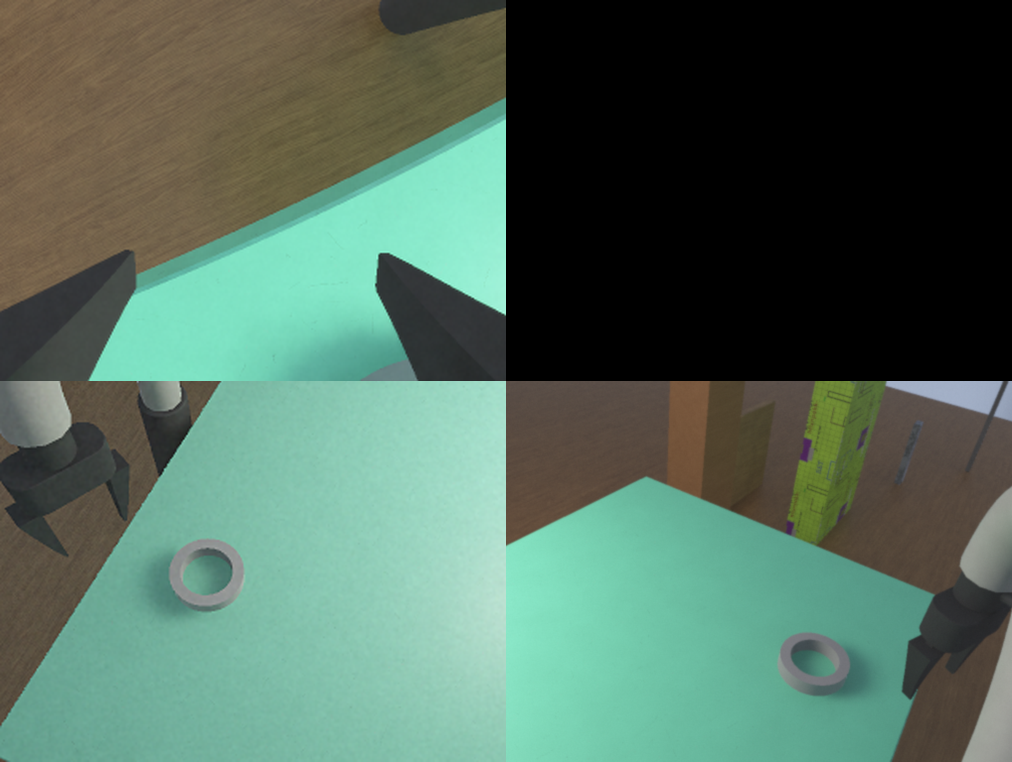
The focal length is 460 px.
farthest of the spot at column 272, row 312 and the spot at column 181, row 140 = spot at column 181, row 140
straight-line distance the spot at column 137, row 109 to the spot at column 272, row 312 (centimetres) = 71
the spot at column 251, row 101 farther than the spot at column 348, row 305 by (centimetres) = 62
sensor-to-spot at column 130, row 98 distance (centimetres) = 85
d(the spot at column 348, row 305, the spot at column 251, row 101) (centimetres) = 66
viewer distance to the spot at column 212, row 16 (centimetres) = 81
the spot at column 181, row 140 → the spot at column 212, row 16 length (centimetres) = 24
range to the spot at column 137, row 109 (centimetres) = 86
